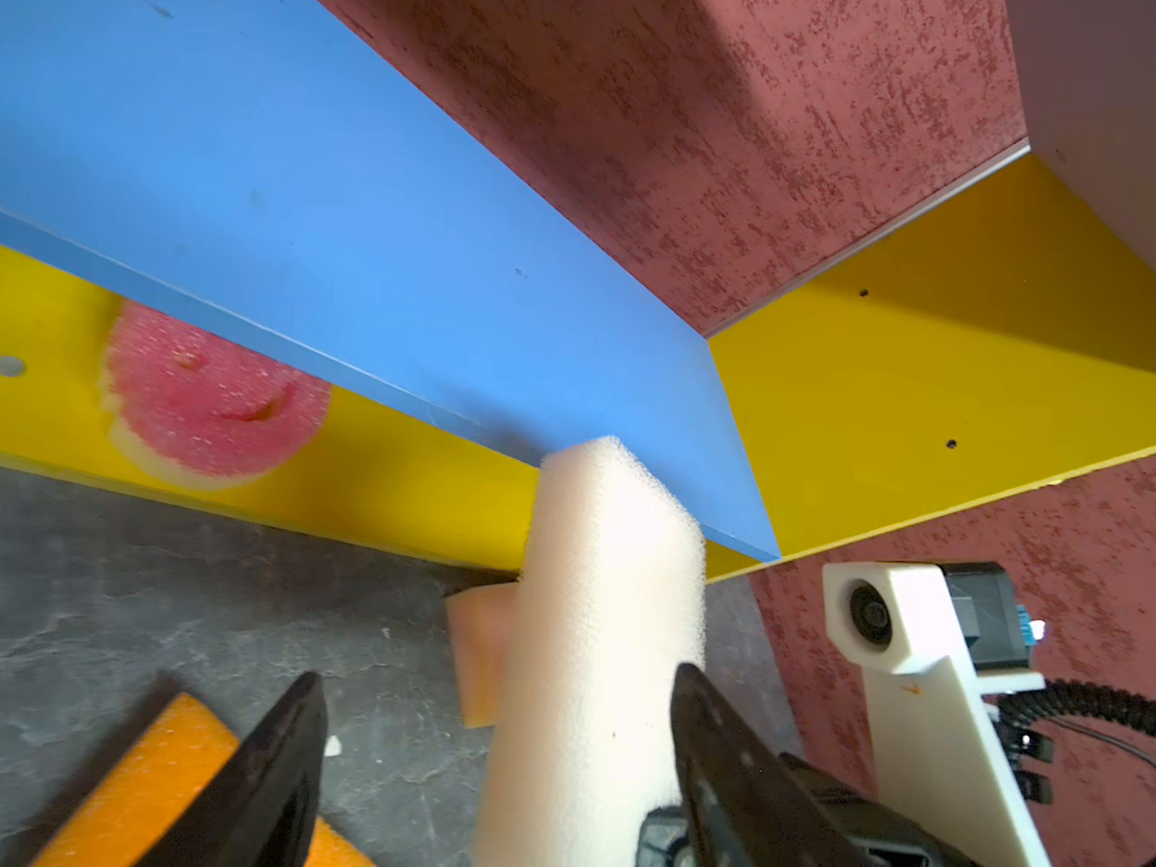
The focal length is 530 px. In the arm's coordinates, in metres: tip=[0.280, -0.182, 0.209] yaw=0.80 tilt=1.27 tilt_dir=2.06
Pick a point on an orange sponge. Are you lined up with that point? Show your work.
Orange sponge: at (164, 771)
Spot straight below the gripper: (154, 782)
Error right in the picture ≈ 0.003 m
Error up in the picture ≈ 0.003 m
Picture right, in the arm's axes = (cos(yaw), sin(yaw)) = (cos(0.80), sin(0.80)) = (0.697, 0.717)
Picture up, in the arm's axes = (-sin(yaw), cos(yaw)) = (-0.717, 0.697)
Move = error right × picture right + error up × picture up = 0.003 × (0.697, 0.717) + 0.003 × (-0.717, 0.697) = (0.000, 0.004) m
Target = tip + move = (0.280, -0.182) + (0.000, 0.004) = (0.280, -0.178) m
Length of the move = √(0.000² + 0.004²) = 0.004 m
Lined up (within 0.02 m)? 0.004 < 0.02, so yes
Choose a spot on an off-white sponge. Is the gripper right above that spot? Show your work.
Off-white sponge: at (611, 583)
Spot straight below the gripper: (154, 782)
Error right in the picture ≈ 0.056 m
Error up in the picture ≈ 0.036 m
Picture right, in the arm's axes = (cos(yaw), sin(yaw)) = (cos(0.80), sin(0.80)) = (0.697, 0.717)
Picture up, in the arm's axes = (-sin(yaw), cos(yaw)) = (-0.717, 0.697)
Move = error right × picture right + error up × picture up = 0.056 × (0.697, 0.717) + 0.036 × (-0.717, 0.697) = (0.013, 0.065) m
Target = tip + move = (0.280, -0.182) + (0.013, 0.065) = (0.293, -0.117) m
Length of the move = √(0.013² + 0.065²) = 0.066 m
Lined up (within 0.02 m)? 0.066 ≥ 0.02, so no
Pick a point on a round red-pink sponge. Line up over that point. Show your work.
Round red-pink sponge: at (216, 410)
Spot straight below the gripper: (154, 782)
Error right in the picture ≈ -0.030 m, ignoring height (the point only appears right of the landing spot because of the viewpoint)
Error up in the picture ≈ 0.128 m
Picture right, in the arm's axes = (cos(yaw), sin(yaw)) = (cos(0.80), sin(0.80)) = (0.697, 0.717)
Picture up, in the arm's axes = (-sin(yaw), cos(yaw)) = (-0.717, 0.697)
Move = error right × picture right + error up × picture up = -0.030 × (0.697, 0.717) + 0.128 × (-0.717, 0.697) = (-0.113, 0.068) m
Target = tip + move = (0.280, -0.182) + (-0.113, 0.068) = (0.167, -0.114) m
Length of the move = √((-0.113)² + 0.068²) = 0.132 m
Already lined up (within 0.02 m)? 0.132 ≥ 0.02, so no
